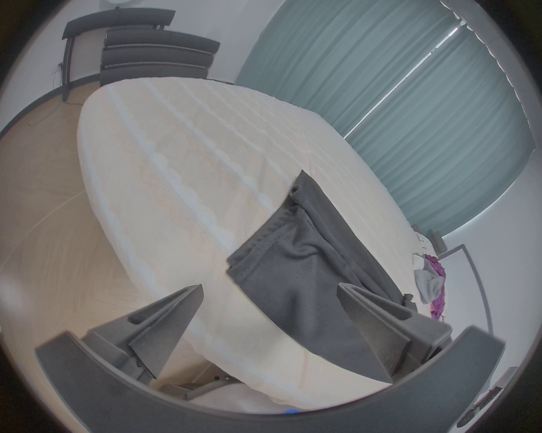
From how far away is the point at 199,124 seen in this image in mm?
196

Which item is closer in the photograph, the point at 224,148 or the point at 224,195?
the point at 224,195

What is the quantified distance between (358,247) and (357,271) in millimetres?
54

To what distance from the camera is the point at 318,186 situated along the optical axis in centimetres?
26.0

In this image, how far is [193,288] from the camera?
0.082 meters

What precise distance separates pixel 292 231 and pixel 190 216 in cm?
11.3

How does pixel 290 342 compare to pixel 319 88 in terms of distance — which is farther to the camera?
pixel 319 88

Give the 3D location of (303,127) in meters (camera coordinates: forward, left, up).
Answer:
(0.502, -0.128, 0.343)

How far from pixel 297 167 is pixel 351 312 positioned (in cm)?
26.4

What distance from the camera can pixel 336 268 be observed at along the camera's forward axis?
0.181 meters

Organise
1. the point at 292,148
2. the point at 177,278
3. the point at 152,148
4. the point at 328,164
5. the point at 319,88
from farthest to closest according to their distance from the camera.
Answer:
the point at 319,88 > the point at 328,164 > the point at 292,148 > the point at 152,148 > the point at 177,278

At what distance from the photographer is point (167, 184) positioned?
127 millimetres

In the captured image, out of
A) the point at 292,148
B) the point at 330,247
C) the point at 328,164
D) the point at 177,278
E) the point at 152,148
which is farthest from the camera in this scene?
the point at 328,164

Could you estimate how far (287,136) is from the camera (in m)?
0.355

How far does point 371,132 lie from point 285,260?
1688 millimetres

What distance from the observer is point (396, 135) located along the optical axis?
104.8 centimetres

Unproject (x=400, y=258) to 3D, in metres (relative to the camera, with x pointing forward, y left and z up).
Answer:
(0.422, -0.486, -0.158)

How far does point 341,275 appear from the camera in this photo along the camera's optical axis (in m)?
0.181

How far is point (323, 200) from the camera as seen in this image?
24.5 centimetres

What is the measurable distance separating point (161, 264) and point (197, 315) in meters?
0.049

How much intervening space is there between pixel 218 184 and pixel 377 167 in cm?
171.6

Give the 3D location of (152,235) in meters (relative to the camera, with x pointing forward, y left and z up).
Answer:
(0.101, 0.099, -0.016)
